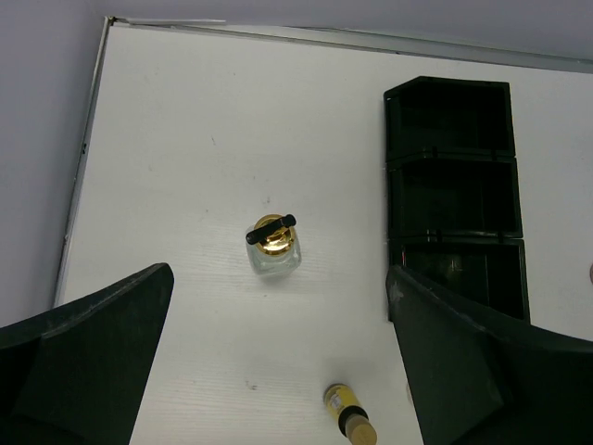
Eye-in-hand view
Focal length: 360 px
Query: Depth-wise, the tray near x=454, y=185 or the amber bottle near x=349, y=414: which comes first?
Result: amber bottle
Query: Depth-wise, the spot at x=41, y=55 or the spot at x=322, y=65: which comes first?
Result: spot at x=41, y=55
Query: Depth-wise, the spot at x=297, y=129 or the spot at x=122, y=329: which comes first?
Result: spot at x=122, y=329
